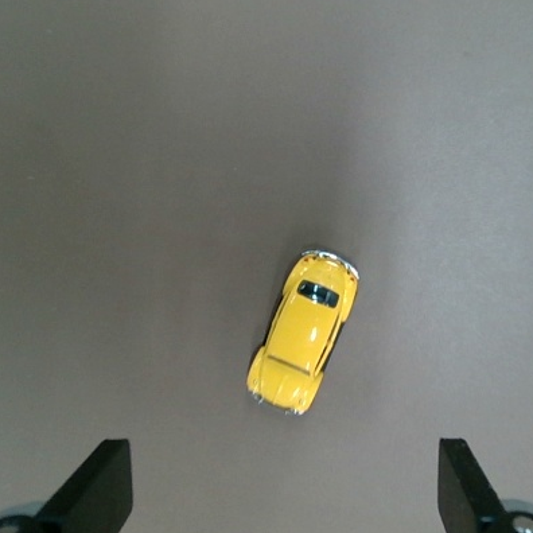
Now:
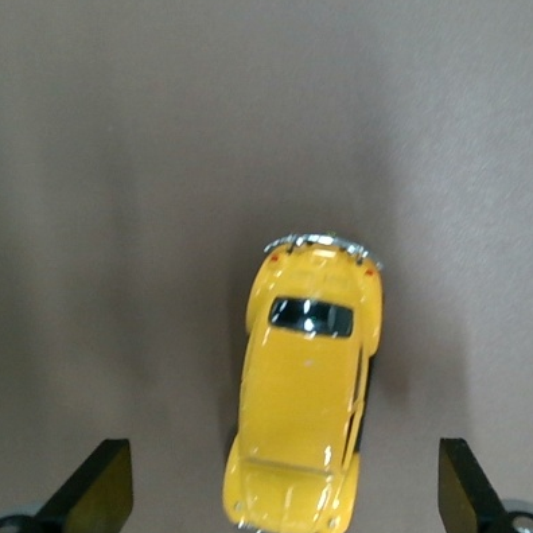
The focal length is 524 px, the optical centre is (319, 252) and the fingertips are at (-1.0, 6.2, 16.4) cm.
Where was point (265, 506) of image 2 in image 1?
[269, 385]
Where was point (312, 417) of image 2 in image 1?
[306, 344]
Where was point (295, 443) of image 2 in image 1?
[294, 354]
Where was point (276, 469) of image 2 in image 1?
[281, 365]
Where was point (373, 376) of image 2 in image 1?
[341, 332]
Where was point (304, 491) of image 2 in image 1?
[292, 381]
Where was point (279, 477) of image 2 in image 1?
[281, 370]
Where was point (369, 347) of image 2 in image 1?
[342, 316]
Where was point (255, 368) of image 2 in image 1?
[283, 314]
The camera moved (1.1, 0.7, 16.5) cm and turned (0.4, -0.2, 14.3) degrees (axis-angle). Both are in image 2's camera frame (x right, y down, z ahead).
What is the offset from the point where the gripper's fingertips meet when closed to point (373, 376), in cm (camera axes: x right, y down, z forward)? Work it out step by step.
Same point in image 1: (341, 332)
Lens distortion: small
Corrected for the turn = (341, 332) rotated by (-0.4, 0.2, -14.3) degrees = (362, 328)
Disparity in y = 328 - 376 = -48 px
Pixels from centre = 328 - 252 = 76 px
Depth = (focal length * move down - pixels from centre * move ahead) / disparity = (524 * 0.7 - 76 * 16.5) / (-48) = (366.8 - 1254) / (-48) = -887.2 / (-48) = 18.5 cm
Right of the camera = (x - centre x) * depth / focal length = (373 - 319) * 18.5 / 524 = 1.9 cm
Down from the camera = (y - centre y) * depth / focal length = (376 - 252) * 18.5 / 524 = 4.4 cm
Offset = (right, down, depth) - fingertips = (1.9, 4.4, 18.5) - (-1.0, 6.2, 16.4) = (2.9, -1.8, 2.1) cm
Would closing now pinch that exact spot? no
